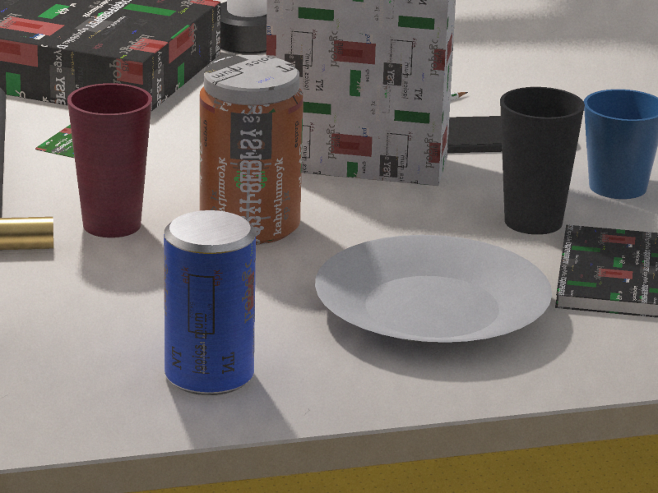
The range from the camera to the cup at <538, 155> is 6.1 ft.
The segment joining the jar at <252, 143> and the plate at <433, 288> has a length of 0.6 ft.
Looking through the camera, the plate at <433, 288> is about 5.9 ft away.
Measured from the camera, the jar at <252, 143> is 6.0 ft away.
